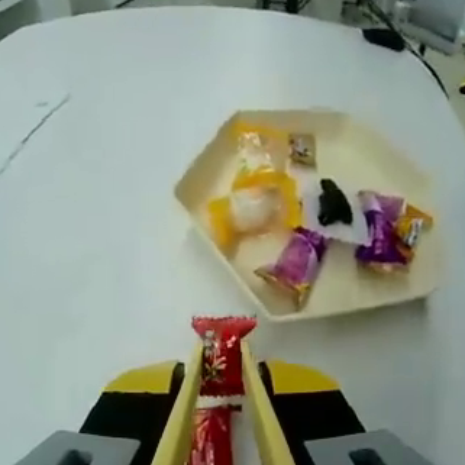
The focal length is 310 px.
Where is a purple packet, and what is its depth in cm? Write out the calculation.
Pixel: (296, 271)
Opposite edges: (279, 287), (319, 235)
Span in pixels = sqrt((319 - 279)^2 + (287 - 235)^2) = 66 px
Physical span: about 4.5 cm
Depth = focal length * physical span / span in pixels = 310 * 4.5 / 66 = 21.1 cm
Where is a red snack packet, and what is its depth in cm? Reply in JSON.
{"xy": [220, 333], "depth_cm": 13.9}
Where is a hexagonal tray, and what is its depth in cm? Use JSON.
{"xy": [357, 157], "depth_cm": 27.5}
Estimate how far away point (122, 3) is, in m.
3.166
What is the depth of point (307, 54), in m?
0.427
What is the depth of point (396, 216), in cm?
21.5
